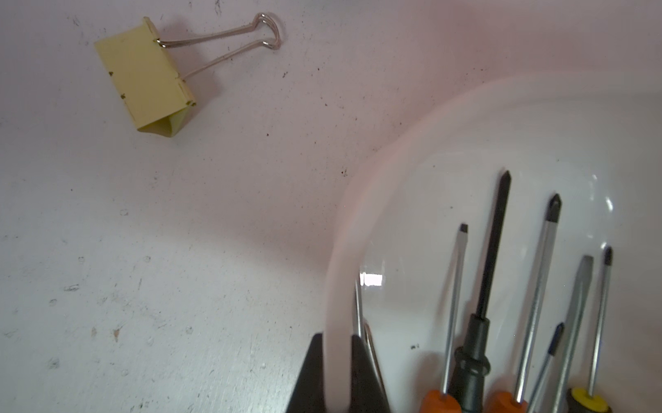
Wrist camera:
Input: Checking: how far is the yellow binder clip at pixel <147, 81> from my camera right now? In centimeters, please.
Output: 14.5 centimeters.
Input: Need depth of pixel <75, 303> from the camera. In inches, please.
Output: 6.3 inches.
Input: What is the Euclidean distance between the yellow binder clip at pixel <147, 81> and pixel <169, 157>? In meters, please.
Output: 0.041 meters.
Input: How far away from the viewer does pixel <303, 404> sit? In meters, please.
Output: 0.068 meters.
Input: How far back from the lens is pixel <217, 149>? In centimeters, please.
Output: 16.9 centimeters.
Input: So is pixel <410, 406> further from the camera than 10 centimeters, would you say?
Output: Yep.
